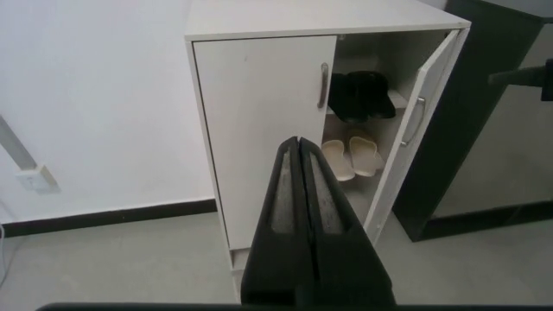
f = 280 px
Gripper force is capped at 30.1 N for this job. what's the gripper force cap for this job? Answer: 30.1 N
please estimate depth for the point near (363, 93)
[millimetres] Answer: about 720 millimeters
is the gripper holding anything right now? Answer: No, nothing can be seen held in the gripper.
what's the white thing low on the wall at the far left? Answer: a power outlet
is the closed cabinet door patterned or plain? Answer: plain white, no pattern
